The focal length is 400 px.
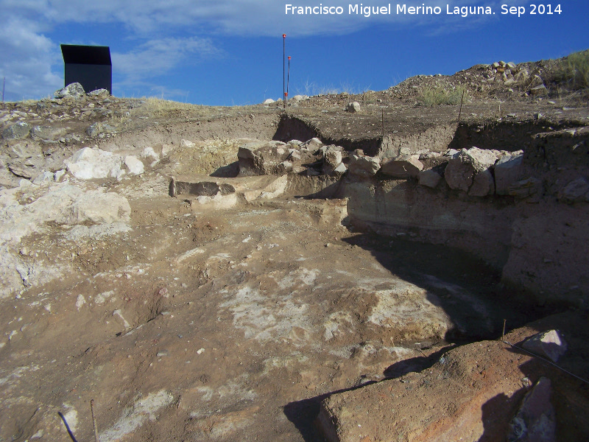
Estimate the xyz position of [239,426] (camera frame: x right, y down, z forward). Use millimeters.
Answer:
(-293, 1097, 2143)

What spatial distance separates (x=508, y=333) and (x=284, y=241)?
2318 mm

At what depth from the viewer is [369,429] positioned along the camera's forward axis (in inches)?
73.0

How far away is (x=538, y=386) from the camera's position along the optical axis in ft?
6.69

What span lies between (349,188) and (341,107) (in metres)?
5.42

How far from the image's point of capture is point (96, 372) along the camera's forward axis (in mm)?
2684

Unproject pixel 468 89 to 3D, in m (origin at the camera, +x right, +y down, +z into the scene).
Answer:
(4.23, -3.19, 9.73)

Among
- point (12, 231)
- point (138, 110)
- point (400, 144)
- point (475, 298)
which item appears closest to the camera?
point (475, 298)

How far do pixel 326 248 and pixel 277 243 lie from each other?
51 cm

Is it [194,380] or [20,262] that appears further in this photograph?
[20,262]

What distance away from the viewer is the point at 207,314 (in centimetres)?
315

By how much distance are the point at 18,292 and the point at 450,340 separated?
146 inches

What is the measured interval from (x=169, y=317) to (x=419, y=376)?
1944 mm

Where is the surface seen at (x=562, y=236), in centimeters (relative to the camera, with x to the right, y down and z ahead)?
(205, 12, 305)

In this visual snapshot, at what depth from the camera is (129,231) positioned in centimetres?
417

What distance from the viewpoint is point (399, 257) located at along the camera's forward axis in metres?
4.09

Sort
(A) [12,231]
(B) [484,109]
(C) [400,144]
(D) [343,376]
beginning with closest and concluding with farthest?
(D) [343,376] → (A) [12,231] → (C) [400,144] → (B) [484,109]

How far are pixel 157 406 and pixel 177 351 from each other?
1.48 feet

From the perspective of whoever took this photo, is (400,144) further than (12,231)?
Yes

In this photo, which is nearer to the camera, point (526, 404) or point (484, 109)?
point (526, 404)

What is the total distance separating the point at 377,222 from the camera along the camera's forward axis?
460 centimetres

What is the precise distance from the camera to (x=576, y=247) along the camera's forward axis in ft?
9.72

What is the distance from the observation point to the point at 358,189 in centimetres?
476
